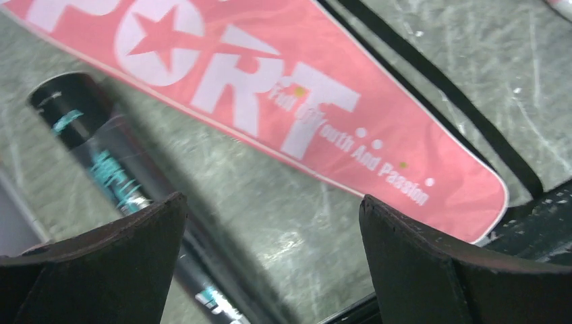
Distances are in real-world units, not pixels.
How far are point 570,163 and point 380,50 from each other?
28.5cm

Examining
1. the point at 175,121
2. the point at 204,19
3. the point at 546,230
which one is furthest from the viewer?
the point at 546,230

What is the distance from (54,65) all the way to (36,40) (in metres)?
0.033

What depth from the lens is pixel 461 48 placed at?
35.1cm

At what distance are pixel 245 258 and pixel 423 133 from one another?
0.862 ft

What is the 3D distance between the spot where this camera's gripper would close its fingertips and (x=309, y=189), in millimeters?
214

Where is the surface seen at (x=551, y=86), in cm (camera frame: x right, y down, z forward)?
(33.1, -9.6, 35.9)

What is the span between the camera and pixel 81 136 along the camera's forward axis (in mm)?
284

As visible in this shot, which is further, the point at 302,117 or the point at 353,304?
the point at 353,304

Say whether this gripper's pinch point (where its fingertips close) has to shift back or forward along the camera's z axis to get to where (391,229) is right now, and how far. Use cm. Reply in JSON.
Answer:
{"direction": "back", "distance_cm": 4.6}

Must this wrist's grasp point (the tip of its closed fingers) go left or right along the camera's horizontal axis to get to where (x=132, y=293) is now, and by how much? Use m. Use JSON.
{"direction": "left", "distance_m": 0.044}

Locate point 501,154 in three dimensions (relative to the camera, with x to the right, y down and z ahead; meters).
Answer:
(0.273, -0.012, 0.364)

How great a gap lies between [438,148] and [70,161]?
0.441m

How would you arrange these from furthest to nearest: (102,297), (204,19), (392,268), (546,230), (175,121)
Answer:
(546,230)
(175,121)
(204,19)
(392,268)
(102,297)

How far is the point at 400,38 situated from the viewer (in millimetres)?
348

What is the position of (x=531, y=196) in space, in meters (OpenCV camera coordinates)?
(0.317, 0.041, 0.370)

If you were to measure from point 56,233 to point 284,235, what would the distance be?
28.1cm

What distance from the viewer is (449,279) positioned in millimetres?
67

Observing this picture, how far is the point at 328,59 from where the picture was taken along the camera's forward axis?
0.336 metres

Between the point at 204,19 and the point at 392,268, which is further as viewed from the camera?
the point at 204,19

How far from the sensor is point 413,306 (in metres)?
0.087

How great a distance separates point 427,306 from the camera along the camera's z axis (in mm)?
78

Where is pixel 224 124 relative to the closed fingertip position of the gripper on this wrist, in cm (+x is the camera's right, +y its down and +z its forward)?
(-6.4, -6.3, 18.8)

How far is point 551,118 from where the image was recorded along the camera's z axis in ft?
1.188

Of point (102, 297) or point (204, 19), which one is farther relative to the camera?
point (204, 19)

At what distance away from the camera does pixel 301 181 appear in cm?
35.9

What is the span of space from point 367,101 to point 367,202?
23.0cm
